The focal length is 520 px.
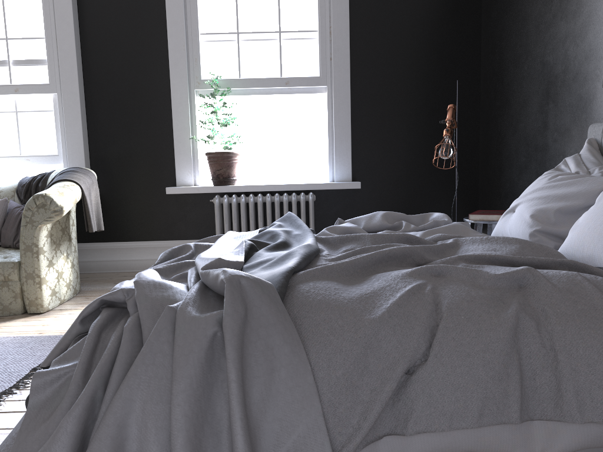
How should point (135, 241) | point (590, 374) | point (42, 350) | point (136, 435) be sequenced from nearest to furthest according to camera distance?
point (136, 435) → point (590, 374) → point (42, 350) → point (135, 241)

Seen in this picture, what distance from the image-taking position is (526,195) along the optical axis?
289 cm

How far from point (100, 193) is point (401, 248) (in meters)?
4.35

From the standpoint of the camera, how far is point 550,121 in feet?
13.3

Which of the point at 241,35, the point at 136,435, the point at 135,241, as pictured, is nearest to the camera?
the point at 136,435

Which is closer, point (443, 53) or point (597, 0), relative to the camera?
point (597, 0)

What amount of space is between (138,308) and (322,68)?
14.1 ft

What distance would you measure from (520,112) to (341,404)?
390cm

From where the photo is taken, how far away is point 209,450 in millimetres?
1397

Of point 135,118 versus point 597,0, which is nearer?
point 597,0

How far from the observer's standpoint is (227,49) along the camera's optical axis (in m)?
5.35

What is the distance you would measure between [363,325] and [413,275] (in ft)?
1.13

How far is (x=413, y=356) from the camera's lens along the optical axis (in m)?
1.55

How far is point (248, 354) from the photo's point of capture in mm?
1482

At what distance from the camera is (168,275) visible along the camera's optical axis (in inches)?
82.0

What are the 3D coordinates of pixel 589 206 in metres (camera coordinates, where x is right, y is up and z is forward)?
(1.42, 0.15, 2.58)

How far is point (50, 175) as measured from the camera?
15.8 feet

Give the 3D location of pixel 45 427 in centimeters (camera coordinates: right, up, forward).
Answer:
(-70, -53, 144)

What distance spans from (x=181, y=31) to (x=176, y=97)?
0.65 m

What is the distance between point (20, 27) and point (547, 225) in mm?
5294

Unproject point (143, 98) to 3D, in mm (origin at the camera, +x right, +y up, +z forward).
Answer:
(-1661, 1449, 5484)

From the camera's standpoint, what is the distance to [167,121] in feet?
18.1

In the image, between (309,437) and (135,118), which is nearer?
(309,437)
